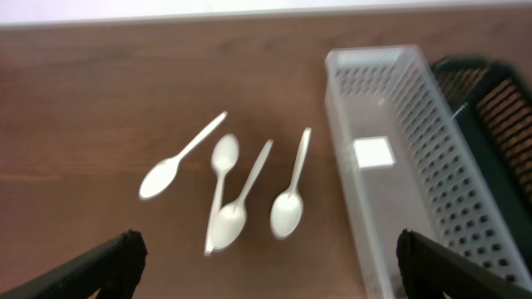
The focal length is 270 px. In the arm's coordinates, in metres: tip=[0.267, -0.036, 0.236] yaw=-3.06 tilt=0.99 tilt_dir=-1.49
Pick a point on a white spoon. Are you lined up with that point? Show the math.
White spoon: pixel (229, 220)
Going straight down, the gripper lands at: (265, 288)
Offset right in the image ≈ -0.046 m
Offset up in the image ≈ 0.076 m
Image right, in the arm's axes = (cos(yaw), sin(yaw)) = (cos(-3.06), sin(-3.06)) = (-0.997, -0.082)
Image up, in the arm's axes = (-sin(yaw), cos(yaw)) = (0.082, -0.997)
Move = offset right × image right + offset up × image up = -0.046 × (-0.997, -0.082) + 0.076 × (0.082, -0.997) = (0.052, -0.072) m
New position = tip + move = (0.267, -0.036) + (0.052, -0.072) = (0.319, -0.108) m
Length of the move = √(0.052² + (-0.072)²) = 0.089 m
Lined up (within 0.02 m)? 0.089 ≥ 0.02, so no
